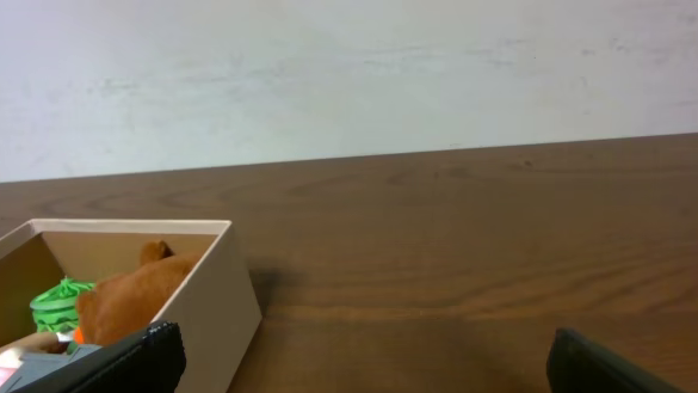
distance left right from fingers to the round green ridged toy at (x=55, y=314)?
A: left: 24.0 cm B: right: 24.0 cm
-> A
How far ahead, along the approach direction, is the brown plush at (x=118, y=308) from the gripper fingers?
A: 6.3 cm B: 13.1 cm
-> B
Please say if the brown plush at (x=118, y=308) is on the left or right of the tool.
A: left B: right
-> A
What's the range from the camera to the round green ridged toy at (x=55, y=314)?
A: 46.7 cm B: 72.6 cm C: 19.3 cm D: 30.0 cm
-> D
